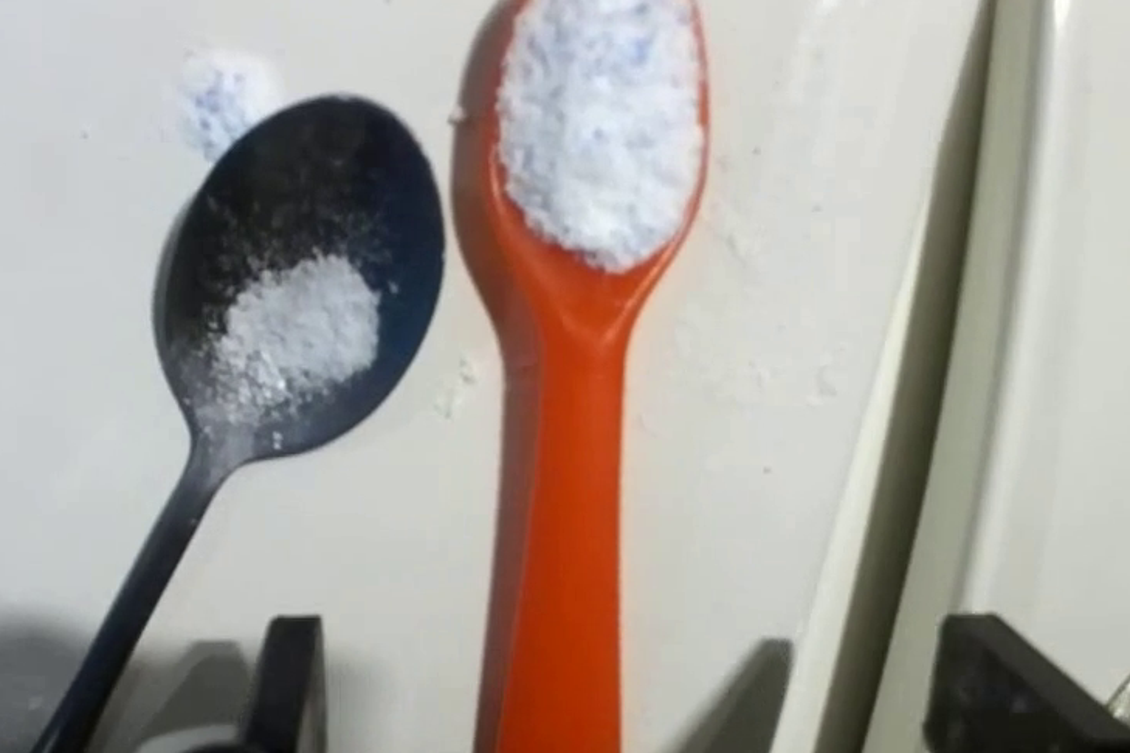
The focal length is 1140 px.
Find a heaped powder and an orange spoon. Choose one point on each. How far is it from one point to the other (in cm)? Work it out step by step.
Heaped powder: pixel (605, 101), depth ≈ 16.5 cm
Orange spoon: pixel (583, 426), depth ≈ 17.2 cm
Gap in the image plane ≈ 4.7 cm
Depth gap = 17.2 - 16.5 = 0.7 cm
Straight-line distance = √(gap in the image plane² + depth gap²) = √(4.7² + 0.7²) = 4.8 cm
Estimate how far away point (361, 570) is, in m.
0.18
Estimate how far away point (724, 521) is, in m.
0.18
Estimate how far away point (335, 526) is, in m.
0.18
